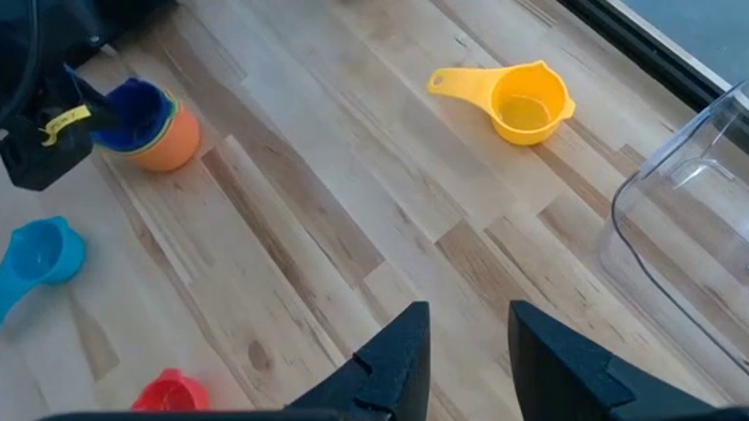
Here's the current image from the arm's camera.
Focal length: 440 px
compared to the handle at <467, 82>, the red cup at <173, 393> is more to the left in this shot.
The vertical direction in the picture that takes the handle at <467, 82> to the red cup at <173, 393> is down.
